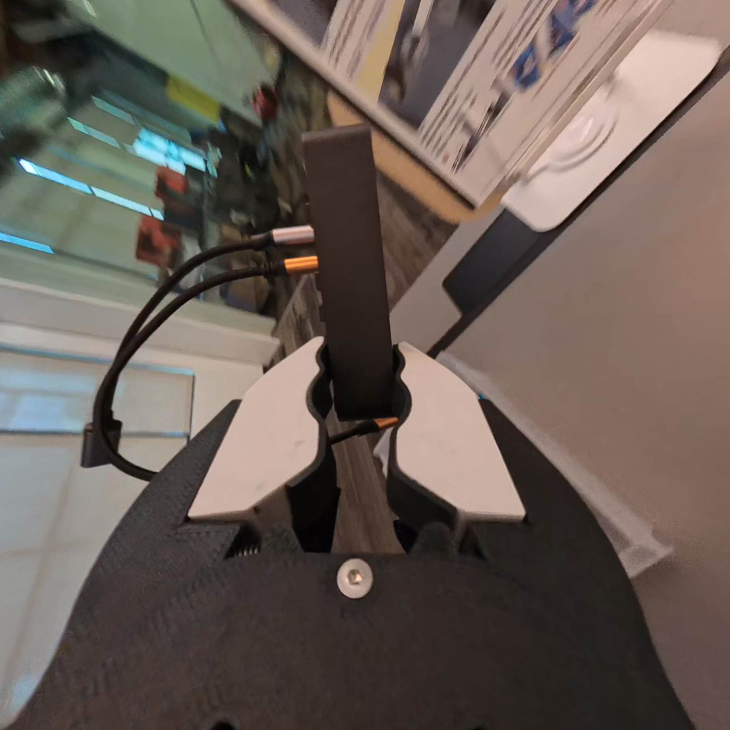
Depth order question: does pixel (248, 21) come after pixel (103, 486) going away from the camera?
Nope.
Which of pixel (154, 442) and pixel (193, 312) is at the greater distance from the camera?
Pixel (193, 312).
Pixel (292, 58) nearer to the lens than pixel (543, 207)?
Yep.
What is the depth value of pixel (458, 191), in metres? Round it.
About 0.37 m.
